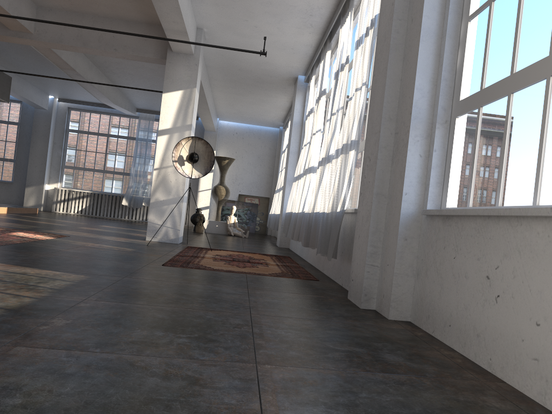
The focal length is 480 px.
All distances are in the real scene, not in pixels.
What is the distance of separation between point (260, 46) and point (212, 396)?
28.2ft

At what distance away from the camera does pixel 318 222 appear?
5.95 m

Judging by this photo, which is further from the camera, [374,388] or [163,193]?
[163,193]

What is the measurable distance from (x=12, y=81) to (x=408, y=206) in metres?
14.1

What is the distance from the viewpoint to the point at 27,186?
16491mm

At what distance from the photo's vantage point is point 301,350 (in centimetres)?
252

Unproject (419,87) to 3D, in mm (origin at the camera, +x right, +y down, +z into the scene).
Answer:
(948, -999, 3672)

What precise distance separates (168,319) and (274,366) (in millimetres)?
951

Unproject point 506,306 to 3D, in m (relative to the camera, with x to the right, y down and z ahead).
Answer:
(1.07, 0.46, 2.43)

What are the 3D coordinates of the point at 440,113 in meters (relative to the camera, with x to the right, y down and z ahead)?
(1.09, -0.79, 3.61)

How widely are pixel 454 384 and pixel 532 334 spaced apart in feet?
1.39

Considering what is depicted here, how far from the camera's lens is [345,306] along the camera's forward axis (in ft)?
13.1

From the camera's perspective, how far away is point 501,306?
2.47m

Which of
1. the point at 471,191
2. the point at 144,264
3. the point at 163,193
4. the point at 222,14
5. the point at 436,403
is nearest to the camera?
the point at 436,403

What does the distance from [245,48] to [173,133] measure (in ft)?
7.77

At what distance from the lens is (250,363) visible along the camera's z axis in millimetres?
2208

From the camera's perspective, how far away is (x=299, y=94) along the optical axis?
11.1m

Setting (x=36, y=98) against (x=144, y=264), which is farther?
(x=36, y=98)

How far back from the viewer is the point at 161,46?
8.83m

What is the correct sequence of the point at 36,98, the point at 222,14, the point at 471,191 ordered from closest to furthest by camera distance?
1. the point at 471,191
2. the point at 222,14
3. the point at 36,98

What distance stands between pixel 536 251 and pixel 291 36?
739 centimetres

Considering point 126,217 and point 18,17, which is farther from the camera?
point 126,217

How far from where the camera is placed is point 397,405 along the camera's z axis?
1.88m
